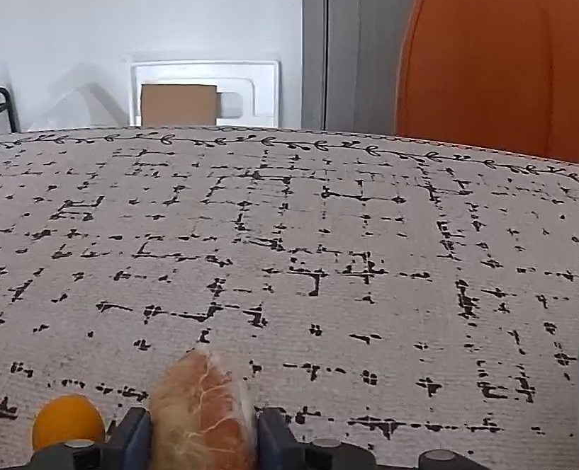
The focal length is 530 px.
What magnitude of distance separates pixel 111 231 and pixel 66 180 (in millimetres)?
91

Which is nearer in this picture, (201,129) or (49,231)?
(49,231)

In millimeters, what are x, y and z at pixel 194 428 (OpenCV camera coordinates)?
(-22, 45, 117)

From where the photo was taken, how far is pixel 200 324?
20.5 cm

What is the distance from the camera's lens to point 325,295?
22.5cm

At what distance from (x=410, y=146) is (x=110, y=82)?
1443 millimetres

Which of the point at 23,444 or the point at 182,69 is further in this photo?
the point at 182,69

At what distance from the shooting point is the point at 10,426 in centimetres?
15.6

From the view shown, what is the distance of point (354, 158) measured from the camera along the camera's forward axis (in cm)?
37.0

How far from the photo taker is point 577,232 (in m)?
0.288

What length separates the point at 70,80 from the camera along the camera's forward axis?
5.272 ft

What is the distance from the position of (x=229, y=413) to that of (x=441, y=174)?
0.272 meters

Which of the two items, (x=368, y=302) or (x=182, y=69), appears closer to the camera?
(x=368, y=302)

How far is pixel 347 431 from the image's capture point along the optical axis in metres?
0.167

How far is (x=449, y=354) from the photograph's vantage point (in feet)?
0.655

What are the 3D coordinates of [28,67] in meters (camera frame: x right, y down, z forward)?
(-0.861, -0.597, 1.588)

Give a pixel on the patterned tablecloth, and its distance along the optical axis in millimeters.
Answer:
(263,224), 278 millimeters

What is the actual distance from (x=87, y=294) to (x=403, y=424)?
14.2 cm
